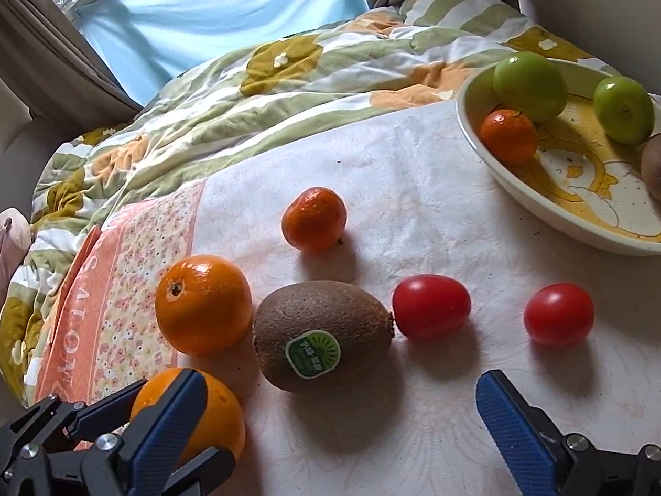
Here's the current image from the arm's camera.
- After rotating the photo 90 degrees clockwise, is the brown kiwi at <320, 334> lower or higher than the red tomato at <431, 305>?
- Higher.
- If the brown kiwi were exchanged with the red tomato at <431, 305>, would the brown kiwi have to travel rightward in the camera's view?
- Yes.
